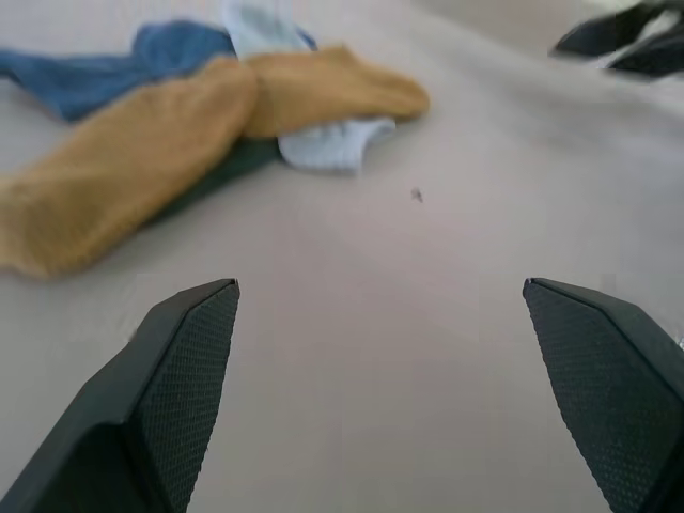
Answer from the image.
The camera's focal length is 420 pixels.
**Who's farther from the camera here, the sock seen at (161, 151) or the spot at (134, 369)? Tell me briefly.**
The sock seen at (161, 151) is the more distant one.

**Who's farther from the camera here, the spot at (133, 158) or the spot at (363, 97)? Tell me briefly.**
The spot at (363, 97) is the more distant one.

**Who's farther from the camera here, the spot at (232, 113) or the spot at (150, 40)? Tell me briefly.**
The spot at (150, 40) is the more distant one.

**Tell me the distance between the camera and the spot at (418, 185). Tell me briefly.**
I'd say 262 millimeters.

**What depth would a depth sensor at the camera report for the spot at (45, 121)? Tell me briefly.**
261 millimeters.

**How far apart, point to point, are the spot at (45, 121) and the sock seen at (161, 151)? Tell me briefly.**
I'd say 99 millimeters.

